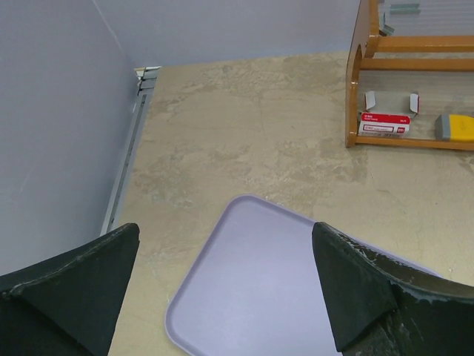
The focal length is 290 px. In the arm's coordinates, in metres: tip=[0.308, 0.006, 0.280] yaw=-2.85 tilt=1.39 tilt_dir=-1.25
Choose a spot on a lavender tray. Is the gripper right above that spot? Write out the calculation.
Lavender tray: at (259, 297)
Where the gripper would land: (264, 305)
Gap right in the image ≈ -0.005 m
Gap up in the image ≈ 0.010 m
Image right, in the arm's axes = (cos(yaw), sin(yaw)) = (cos(-2.85), sin(-2.85)) = (-0.958, -0.287)
Image up, in the arm's axes = (-sin(yaw), cos(yaw)) = (0.287, -0.958)
Move = gap right * image right + gap up * image up = -0.005 * (-0.958, -0.287) + 0.010 * (0.287, -0.958) = (0.008, -0.008) m
Target = tip + move = (0.308, 0.006) + (0.008, -0.008) = (0.316, -0.002) m
Length of the move = sqrt(0.008^2 + (-0.008)^2) = 0.011 m
Lined up (within 0.02 m)? 0.011 < 0.02, so yes
